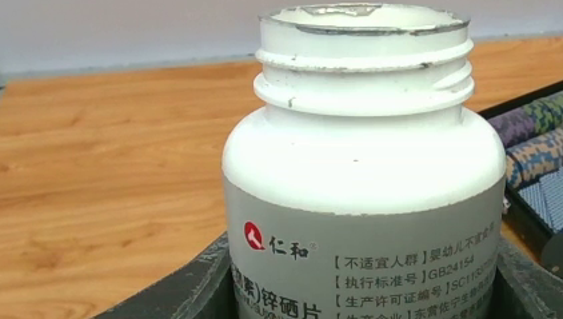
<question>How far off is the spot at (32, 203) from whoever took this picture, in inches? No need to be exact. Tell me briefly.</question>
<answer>The distance from the camera to the spot at (32, 203) is 24 in.</answer>
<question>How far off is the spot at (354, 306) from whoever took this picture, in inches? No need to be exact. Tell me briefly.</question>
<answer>The distance from the camera to the spot at (354, 306) is 3 in.</answer>
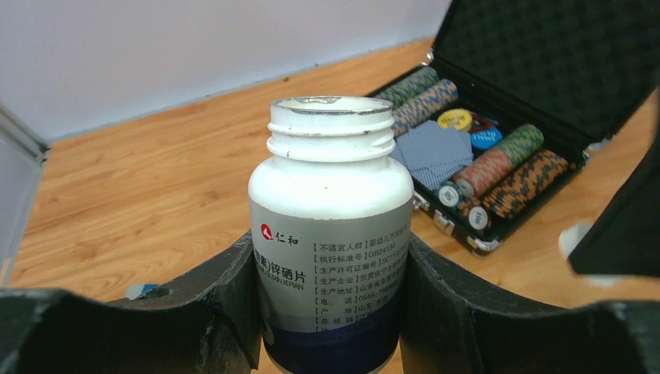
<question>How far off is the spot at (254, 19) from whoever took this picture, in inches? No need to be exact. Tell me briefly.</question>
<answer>The distance from the camera to the spot at (254, 19) is 23 in.</answer>
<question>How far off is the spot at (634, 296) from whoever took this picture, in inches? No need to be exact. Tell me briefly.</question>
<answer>The distance from the camera to the spot at (634, 296) is 14 in.</answer>
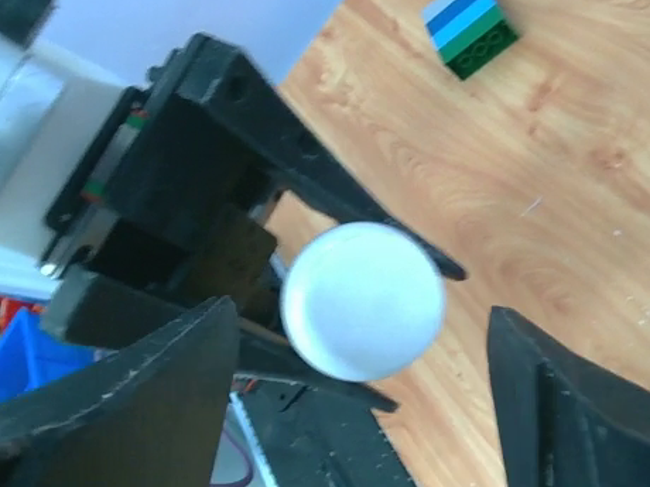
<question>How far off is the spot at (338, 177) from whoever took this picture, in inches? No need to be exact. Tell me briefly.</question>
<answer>The distance from the camera to the spot at (338, 177) is 8 in.</answer>
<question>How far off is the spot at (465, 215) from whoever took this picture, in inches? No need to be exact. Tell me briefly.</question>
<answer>The distance from the camera to the spot at (465, 215) is 20 in.</answer>
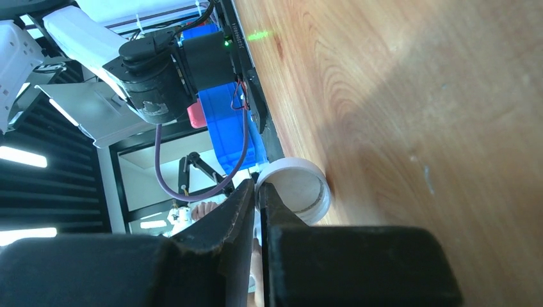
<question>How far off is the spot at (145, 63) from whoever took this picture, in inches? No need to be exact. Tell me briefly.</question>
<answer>The distance from the camera to the spot at (145, 63) is 11 in.</answer>
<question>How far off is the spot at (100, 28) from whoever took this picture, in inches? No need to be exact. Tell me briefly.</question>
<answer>The distance from the camera to the spot at (100, 28) is 14 in.</answer>
